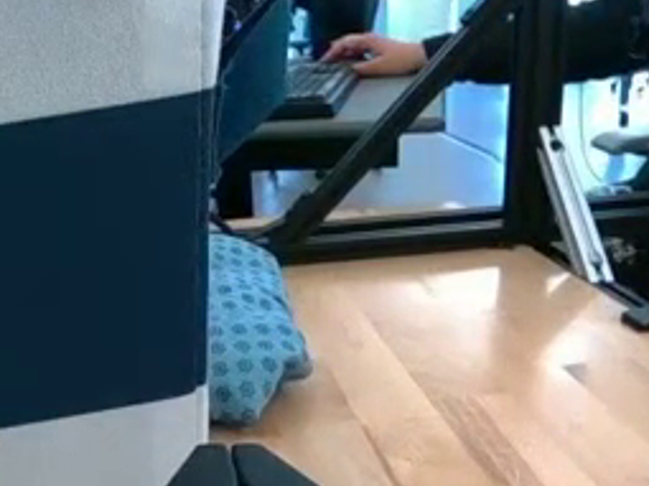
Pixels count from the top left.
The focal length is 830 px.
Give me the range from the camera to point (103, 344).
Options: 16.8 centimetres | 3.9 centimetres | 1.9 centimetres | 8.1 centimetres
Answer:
16.8 centimetres
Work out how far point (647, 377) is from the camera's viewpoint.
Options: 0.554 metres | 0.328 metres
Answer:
0.554 metres
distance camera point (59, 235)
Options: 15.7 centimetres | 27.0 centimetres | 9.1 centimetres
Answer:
15.7 centimetres
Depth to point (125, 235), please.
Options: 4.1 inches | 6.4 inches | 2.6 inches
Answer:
6.4 inches
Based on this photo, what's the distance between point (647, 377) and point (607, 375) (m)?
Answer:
0.022 metres
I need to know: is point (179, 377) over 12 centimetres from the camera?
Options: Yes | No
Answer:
Yes
